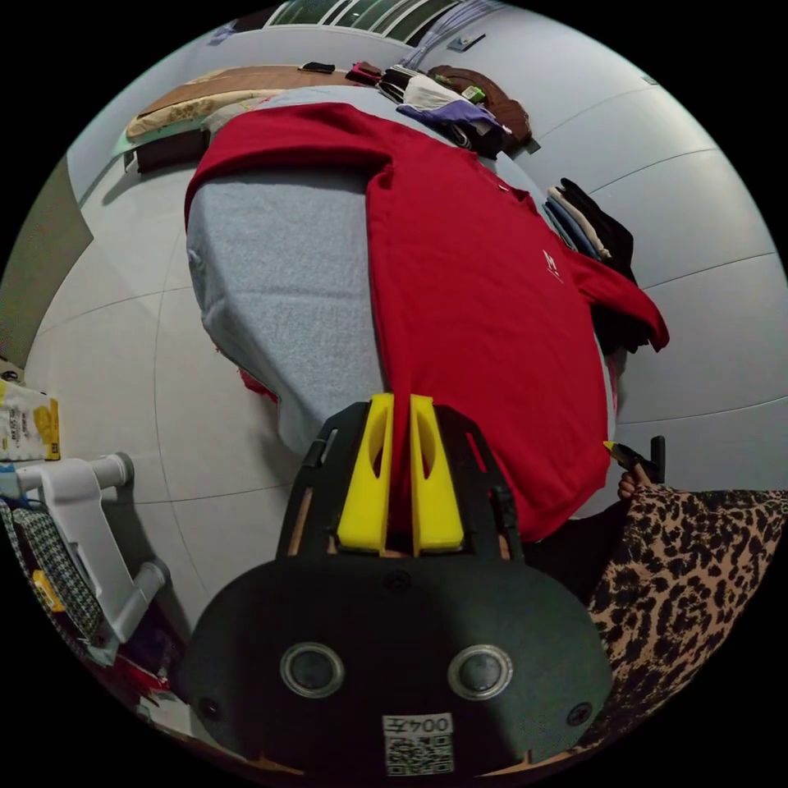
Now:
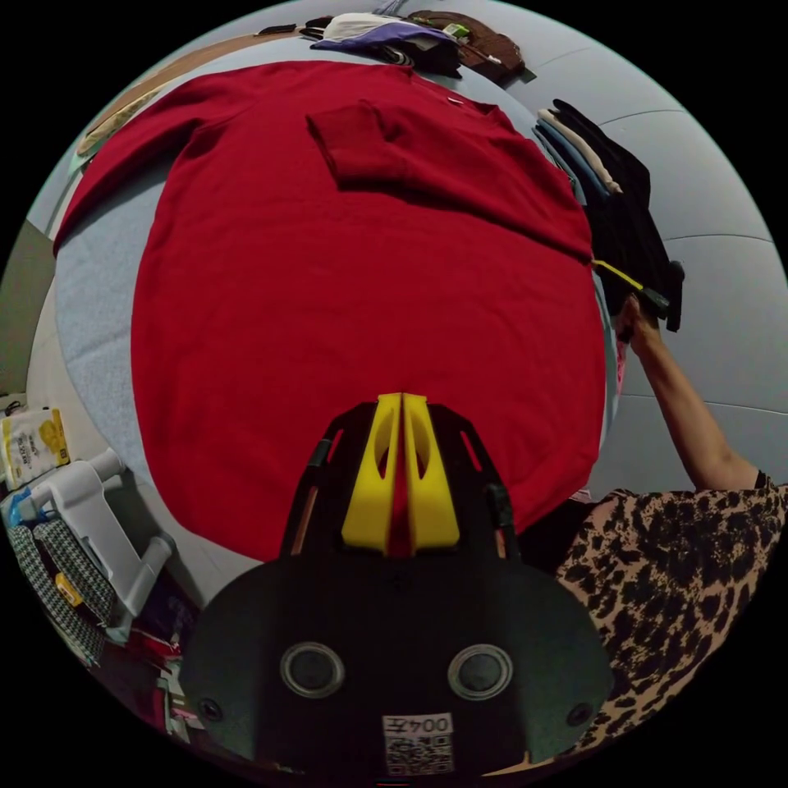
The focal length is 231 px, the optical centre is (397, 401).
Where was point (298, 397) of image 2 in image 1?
[479, 379]
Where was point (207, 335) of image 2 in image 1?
[429, 323]
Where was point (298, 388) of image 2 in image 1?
[479, 373]
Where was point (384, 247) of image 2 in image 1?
[503, 300]
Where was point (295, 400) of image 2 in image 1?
[478, 380]
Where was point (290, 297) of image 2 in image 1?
[470, 317]
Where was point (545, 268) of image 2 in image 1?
[567, 321]
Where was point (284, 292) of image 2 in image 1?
[467, 313]
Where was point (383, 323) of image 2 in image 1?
[509, 344]
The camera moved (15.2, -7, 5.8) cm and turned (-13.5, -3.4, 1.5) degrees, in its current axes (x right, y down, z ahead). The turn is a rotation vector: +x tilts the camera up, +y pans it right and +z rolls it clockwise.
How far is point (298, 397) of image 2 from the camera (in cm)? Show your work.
In image 1: (479, 379)
Lens distortion: small
With the camera's turn undone = (479, 379) rotated by (13.5, 3.4, -1.5) degrees = (498, 318)
Disparity in x = 498 - 298 = 200 px
Pixels from centre = 498 - 397 = 101 px
Depth = (focal length * move right - pixels from centre * move ahead) / disparity = (231 * 15.2 - 101 * 5.8) / 200 = (3511.2 - 585.8) / 200 = 2925.4 / 200 = 14.6 cm
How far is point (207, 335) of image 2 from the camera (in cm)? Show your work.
In image 1: (429, 323)
Lens distortion: too large to triangulate
Depth by eye ~ 11.0 cm
